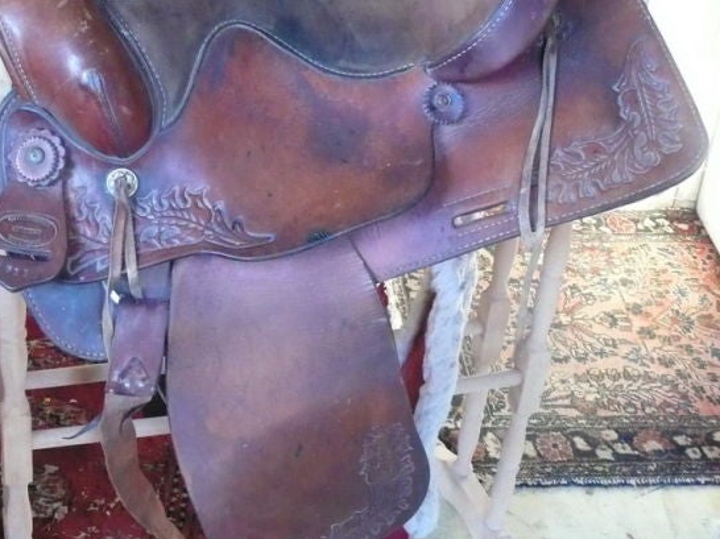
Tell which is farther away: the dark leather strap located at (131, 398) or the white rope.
The white rope lies farther out.
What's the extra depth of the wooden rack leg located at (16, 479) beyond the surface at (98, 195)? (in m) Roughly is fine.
That's about 0.2 m.
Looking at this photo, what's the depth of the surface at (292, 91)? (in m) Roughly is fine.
It's about 1.4 m away.
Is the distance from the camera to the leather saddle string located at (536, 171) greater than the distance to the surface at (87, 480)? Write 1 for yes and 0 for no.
0
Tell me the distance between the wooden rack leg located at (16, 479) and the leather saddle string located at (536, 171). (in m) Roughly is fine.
I'd say 0.6 m.
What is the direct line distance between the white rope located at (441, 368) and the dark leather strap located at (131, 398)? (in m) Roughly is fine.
~0.4 m
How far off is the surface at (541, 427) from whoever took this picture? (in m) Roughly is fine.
Close to 2.3 m.
